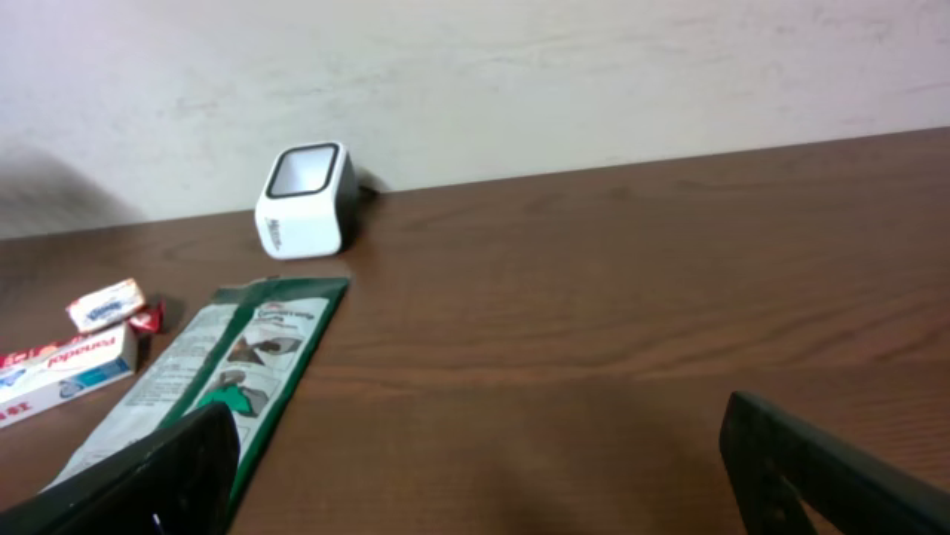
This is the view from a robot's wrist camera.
Projected onto the approach axis, the distance from the fingertips to the packet at (235, 358) comes to 8.9 inches.
Lining my fingers up with the packet at (235, 358) takes a sideways move of 7.0 inches left.
